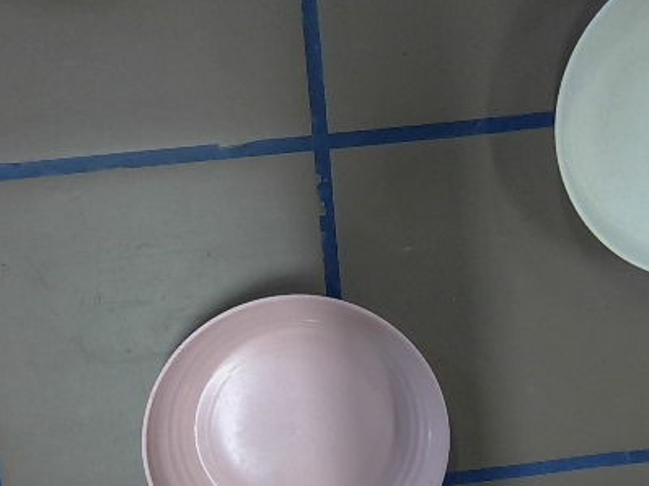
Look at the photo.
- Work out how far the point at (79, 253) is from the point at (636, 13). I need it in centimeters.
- 38.0 centimeters
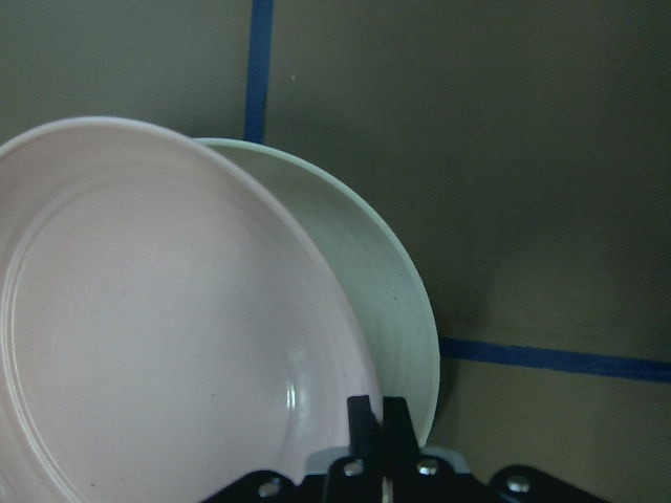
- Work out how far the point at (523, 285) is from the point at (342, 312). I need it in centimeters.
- 8.8 centimeters
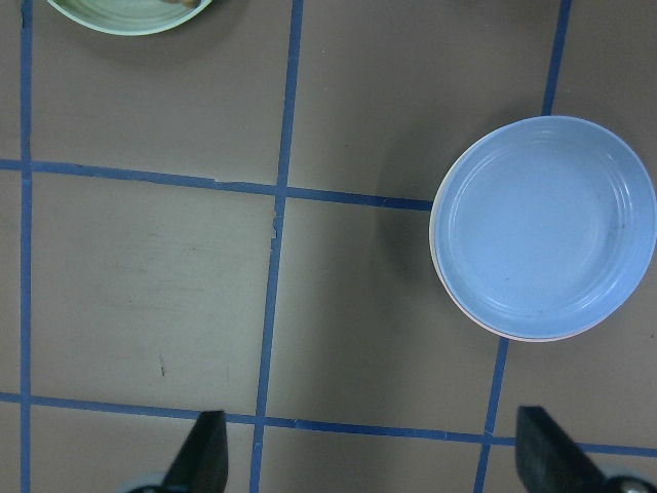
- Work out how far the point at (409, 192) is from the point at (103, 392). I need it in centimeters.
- 37.4 centimeters
